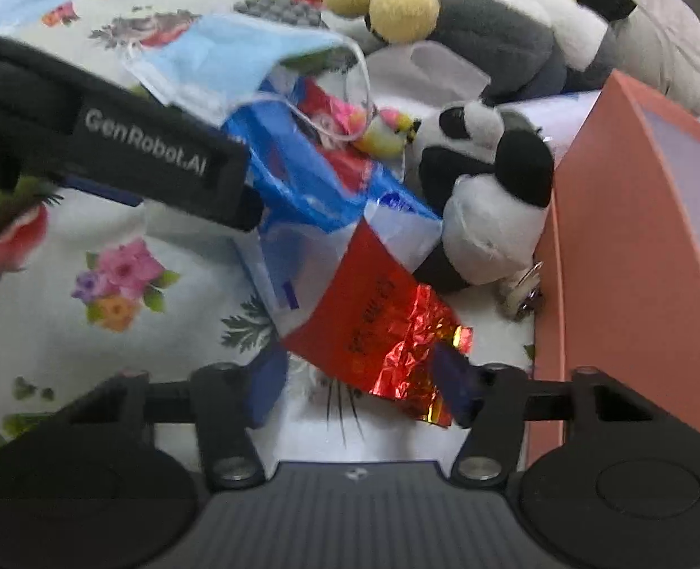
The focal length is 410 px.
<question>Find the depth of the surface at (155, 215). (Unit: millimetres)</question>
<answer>Roughly 224 millimetres.</answer>
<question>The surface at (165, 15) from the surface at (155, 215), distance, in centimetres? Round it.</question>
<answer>The distance is about 28 centimetres.</answer>
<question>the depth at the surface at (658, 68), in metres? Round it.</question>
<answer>The depth is 0.43 metres.</answer>
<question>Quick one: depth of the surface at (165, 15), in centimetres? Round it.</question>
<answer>Roughly 34 centimetres.</answer>
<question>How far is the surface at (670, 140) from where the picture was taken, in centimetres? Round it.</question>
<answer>The depth is 20 centimetres.</answer>
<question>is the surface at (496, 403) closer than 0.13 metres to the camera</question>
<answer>yes</answer>
